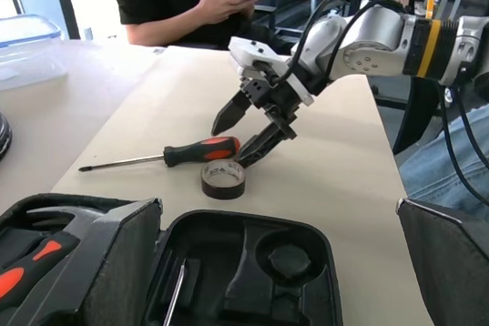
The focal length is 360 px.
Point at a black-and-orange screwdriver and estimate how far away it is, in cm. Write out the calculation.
Pixel: (222, 147)
Edges: (81, 172), (239, 144)
Apparent size = √((239 − 81)² + (172 − 144)²) = 160 px
Actual size ≈ 18.5 cm
Depth = focal length × actual size / apparent size = 360 × 18.5 / 160 = 41.6 cm
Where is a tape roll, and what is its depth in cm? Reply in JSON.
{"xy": [222, 175], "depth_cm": 40.3}
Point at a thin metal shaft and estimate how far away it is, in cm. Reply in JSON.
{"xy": [182, 269], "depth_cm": 28.3}
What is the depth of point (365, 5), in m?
0.35
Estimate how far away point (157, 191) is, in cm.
39.1
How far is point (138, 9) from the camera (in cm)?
100.5
